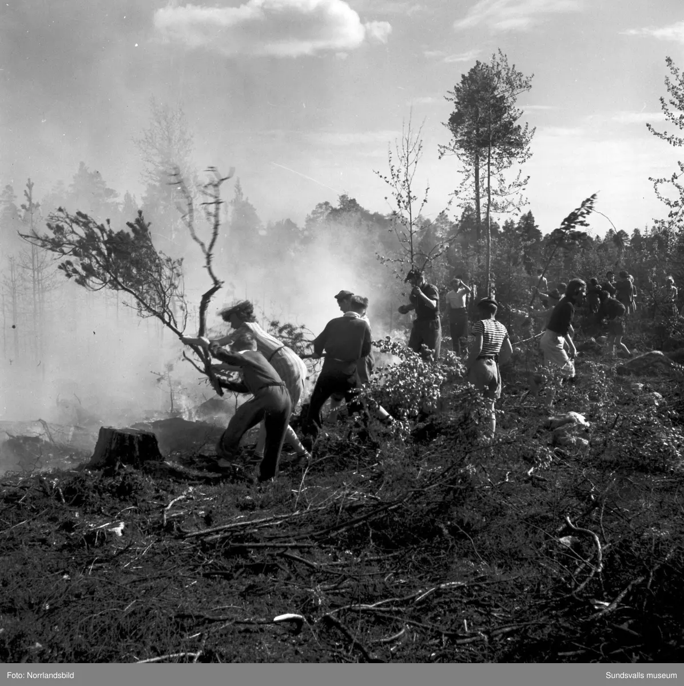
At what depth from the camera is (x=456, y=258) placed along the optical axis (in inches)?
1089

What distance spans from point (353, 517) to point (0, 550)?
9.11 ft

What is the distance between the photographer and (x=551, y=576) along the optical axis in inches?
170

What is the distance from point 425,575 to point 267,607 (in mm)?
1186

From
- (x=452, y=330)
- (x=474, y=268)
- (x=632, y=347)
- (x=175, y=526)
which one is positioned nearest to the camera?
(x=175, y=526)

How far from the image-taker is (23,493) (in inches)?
232

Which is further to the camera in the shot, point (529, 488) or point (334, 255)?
point (334, 255)

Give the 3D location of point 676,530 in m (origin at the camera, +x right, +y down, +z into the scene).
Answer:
(2.47, 1.39, 4.72)

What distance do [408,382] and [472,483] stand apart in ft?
5.19

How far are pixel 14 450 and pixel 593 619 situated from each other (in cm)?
1024

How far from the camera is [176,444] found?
30.3 ft

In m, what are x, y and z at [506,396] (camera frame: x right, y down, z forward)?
(2.34, 0.76, 9.06)

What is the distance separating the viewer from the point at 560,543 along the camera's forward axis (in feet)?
15.5

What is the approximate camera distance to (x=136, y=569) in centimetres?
457

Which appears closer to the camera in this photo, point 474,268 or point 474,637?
point 474,637

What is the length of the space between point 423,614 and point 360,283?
2098 cm

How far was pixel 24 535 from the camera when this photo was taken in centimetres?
513

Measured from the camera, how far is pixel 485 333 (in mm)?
7434

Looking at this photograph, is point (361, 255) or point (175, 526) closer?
point (175, 526)

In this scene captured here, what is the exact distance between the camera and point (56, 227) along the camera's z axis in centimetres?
776

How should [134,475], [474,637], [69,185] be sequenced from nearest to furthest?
1. [474,637]
2. [134,475]
3. [69,185]

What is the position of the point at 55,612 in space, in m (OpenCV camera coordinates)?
(-1.74, 1.64, 3.88)

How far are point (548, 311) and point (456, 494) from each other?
8.14 meters
